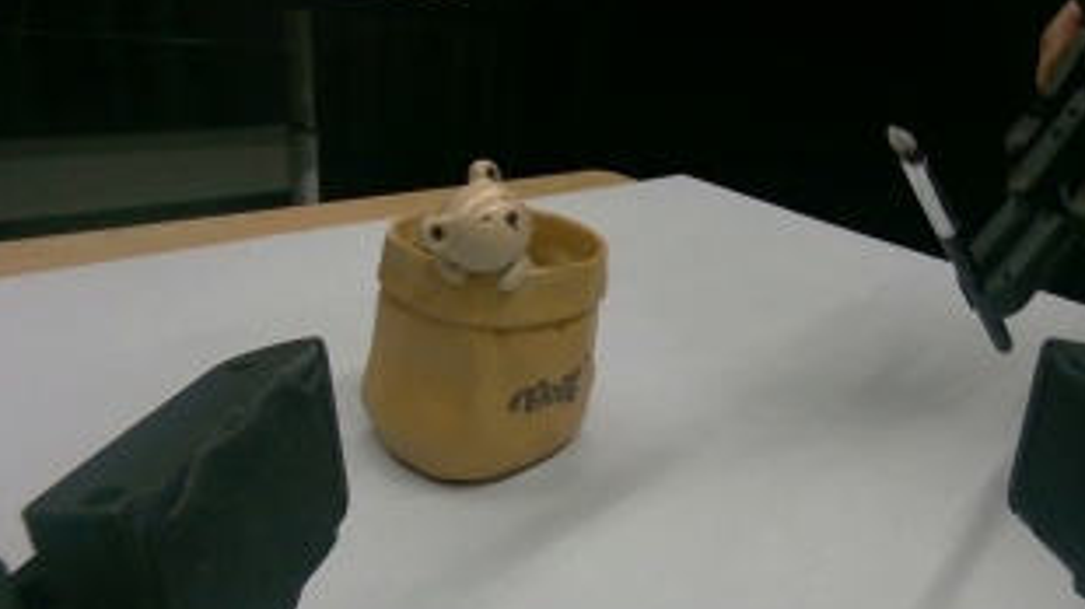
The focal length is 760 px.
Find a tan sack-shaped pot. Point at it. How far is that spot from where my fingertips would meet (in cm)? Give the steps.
Where the fingertips would meet: pixel (690, 416), depth: about 11.2 cm
Tan sack-shaped pot: pixel (477, 393), depth: about 24.8 cm
Forward = object depth - fingertip depth = 24.8 - 11.2 = 13.6 cm
Right of the fingertips: about -5.7 cm
Down from the fingertips: about -0.5 cm
Distance = sqrt(forward^2 + right^2 + down^2) = sqrt(13.6^2 + (-5.7)^2 + (-0.5)^2) = 14.8 cm
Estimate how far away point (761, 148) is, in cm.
113.8
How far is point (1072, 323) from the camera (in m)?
0.528
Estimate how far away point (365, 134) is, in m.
2.303
